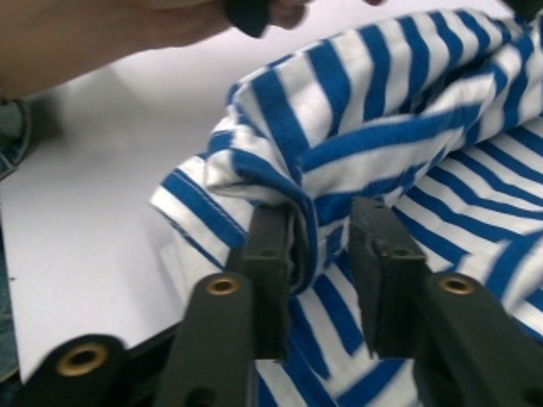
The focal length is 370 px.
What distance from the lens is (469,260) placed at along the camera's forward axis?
0.161 metres

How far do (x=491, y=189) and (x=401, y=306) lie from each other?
145 millimetres

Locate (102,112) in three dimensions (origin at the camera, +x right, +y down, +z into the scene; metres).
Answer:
(-0.123, -0.067, 0.275)

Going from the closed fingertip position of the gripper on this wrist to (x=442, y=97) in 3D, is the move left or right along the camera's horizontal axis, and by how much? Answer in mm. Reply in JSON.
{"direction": "right", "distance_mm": 64}

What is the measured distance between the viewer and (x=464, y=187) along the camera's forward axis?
0.189 meters

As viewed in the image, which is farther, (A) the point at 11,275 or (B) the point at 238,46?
(B) the point at 238,46

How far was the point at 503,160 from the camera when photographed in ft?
0.641

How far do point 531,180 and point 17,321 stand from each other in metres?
0.257

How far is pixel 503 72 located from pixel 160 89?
0.229 m

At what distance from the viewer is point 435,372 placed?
0.213 ft

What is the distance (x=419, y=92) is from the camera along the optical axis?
0.165 m

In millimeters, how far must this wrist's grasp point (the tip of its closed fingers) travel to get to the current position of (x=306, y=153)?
27

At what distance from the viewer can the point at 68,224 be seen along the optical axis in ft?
0.673

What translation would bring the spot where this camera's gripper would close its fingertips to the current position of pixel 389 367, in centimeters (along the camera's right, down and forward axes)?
(3.0, 5.4, 2.3)

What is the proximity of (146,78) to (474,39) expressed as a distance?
23.6cm

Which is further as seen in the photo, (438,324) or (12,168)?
(12,168)

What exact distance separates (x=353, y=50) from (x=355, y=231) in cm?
8.3

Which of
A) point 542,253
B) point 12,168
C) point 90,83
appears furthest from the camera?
point 90,83

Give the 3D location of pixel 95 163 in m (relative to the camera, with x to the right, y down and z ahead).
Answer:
(-0.110, -0.025, 0.237)

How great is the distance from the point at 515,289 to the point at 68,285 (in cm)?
19.8

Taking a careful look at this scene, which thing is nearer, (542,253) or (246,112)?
(246,112)

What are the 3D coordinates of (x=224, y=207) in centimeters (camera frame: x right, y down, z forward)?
(-1.5, 0.1, 12.2)

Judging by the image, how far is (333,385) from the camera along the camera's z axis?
13.4 cm

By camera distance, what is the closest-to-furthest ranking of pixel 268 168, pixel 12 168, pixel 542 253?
1. pixel 268 168
2. pixel 542 253
3. pixel 12 168

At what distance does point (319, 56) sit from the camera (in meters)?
0.131

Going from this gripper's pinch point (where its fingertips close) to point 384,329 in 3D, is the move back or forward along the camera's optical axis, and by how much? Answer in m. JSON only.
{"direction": "back", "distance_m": 0.037}

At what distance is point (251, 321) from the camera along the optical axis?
61 millimetres
